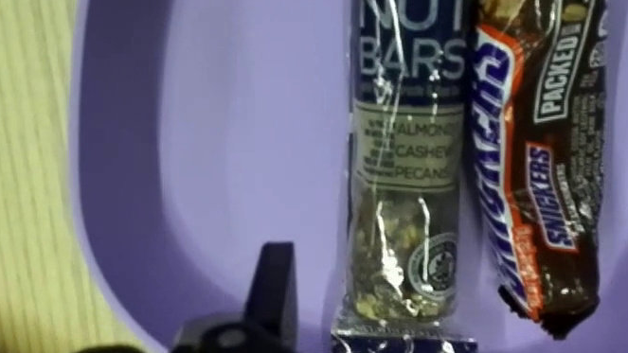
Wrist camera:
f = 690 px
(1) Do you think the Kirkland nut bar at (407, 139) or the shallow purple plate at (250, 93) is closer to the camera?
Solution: Kirkland nut bar
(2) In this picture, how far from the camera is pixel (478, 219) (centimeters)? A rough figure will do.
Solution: 22
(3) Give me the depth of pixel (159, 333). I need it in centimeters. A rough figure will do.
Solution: 22
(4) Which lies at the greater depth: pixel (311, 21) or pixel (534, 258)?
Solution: pixel (311, 21)
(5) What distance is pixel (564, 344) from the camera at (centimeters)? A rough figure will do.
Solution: 22
